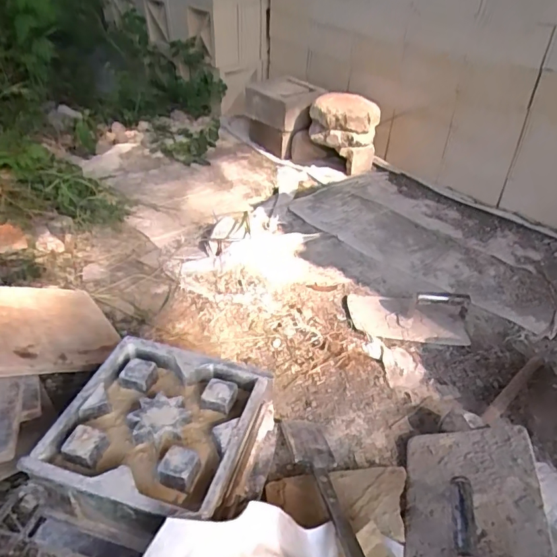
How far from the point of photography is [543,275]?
45.39 inches

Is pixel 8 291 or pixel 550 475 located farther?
pixel 8 291

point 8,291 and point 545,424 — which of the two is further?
point 8,291

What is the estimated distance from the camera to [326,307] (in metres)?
1.00

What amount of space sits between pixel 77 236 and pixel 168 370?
0.59 metres

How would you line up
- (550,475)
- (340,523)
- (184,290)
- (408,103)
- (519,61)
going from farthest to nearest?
(408,103), (519,61), (184,290), (550,475), (340,523)

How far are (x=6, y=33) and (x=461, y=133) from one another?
128.4cm

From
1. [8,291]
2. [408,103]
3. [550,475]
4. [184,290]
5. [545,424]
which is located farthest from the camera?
[408,103]

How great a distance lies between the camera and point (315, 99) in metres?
1.56

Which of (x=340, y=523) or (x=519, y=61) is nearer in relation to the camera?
(x=340, y=523)

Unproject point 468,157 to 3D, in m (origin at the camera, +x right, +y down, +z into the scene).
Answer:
(0.554, -0.354, 1.411)

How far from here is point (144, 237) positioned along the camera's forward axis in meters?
1.17

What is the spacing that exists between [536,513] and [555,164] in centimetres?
102.2

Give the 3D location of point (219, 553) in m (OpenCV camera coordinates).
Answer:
(-0.060, 0.281, 0.493)

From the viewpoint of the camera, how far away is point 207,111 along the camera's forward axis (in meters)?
1.84

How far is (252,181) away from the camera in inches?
59.10

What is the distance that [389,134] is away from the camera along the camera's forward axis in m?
1.59

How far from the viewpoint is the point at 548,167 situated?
1301mm

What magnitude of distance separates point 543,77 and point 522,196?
308 millimetres

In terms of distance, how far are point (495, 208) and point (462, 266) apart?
0.35 meters

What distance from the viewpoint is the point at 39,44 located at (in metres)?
1.26

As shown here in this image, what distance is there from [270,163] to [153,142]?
1.381 ft

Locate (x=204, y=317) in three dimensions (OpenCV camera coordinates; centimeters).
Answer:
(-14.8, 7.9, 97.0)
